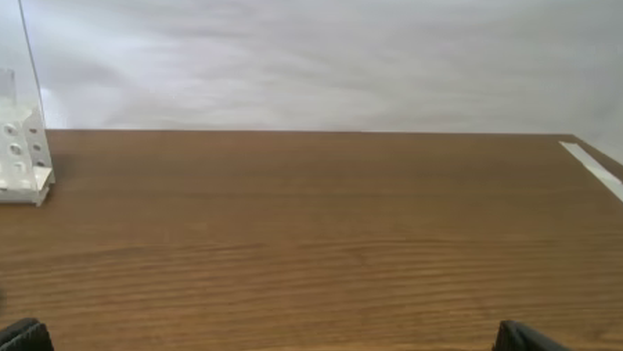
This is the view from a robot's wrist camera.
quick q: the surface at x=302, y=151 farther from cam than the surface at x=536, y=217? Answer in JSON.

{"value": true}

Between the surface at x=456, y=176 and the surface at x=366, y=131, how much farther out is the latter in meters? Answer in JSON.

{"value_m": 0.097}

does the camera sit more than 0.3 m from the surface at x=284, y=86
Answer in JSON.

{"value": true}

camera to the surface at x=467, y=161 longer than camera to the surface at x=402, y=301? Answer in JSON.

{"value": true}

